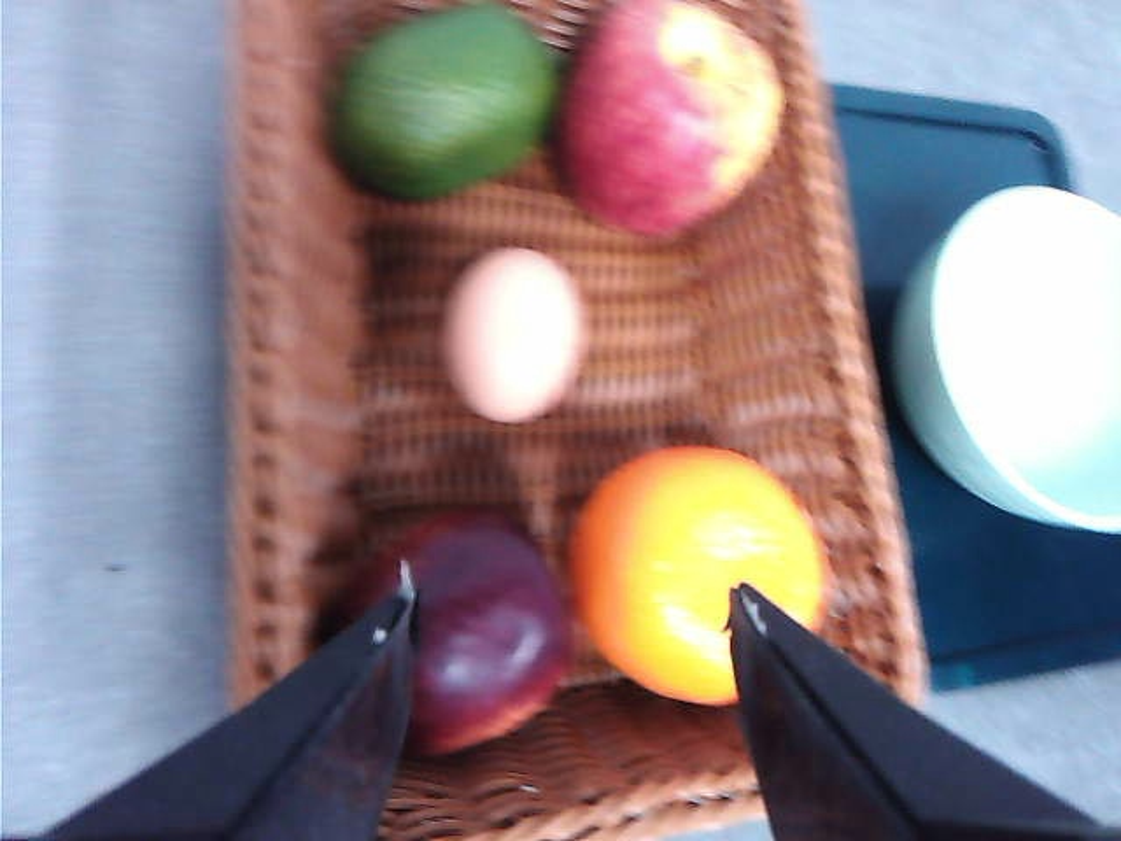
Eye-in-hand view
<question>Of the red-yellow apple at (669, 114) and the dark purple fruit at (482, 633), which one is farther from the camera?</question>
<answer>The red-yellow apple.</answer>
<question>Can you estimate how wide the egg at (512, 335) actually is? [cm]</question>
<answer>4.7 cm.</answer>
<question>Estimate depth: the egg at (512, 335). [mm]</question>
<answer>249 mm.</answer>
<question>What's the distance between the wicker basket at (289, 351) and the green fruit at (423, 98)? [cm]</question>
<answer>8.8 cm.</answer>
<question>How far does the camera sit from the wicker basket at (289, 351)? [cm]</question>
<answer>21.3 cm.</answer>
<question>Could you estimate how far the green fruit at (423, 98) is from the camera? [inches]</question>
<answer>9.5 in.</answer>
